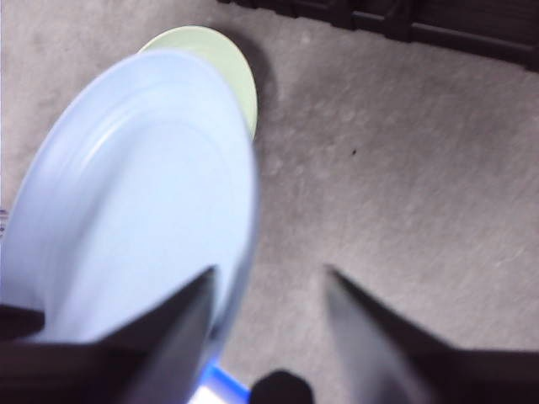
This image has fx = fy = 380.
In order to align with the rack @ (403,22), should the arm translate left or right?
Right
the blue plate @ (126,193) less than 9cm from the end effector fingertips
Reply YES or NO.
NO
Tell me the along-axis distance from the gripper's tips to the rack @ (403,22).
Approximately 9.4in
